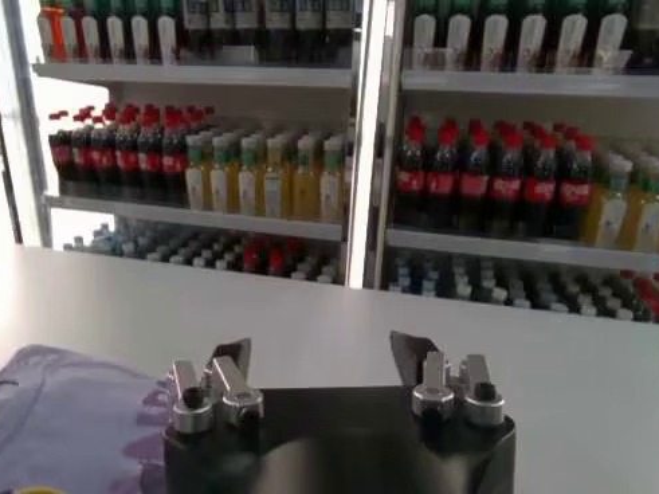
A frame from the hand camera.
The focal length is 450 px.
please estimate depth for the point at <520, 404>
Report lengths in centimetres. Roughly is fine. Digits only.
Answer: 38
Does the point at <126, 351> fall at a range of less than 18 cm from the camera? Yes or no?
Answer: No
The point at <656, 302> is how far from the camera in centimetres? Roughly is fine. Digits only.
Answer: 102
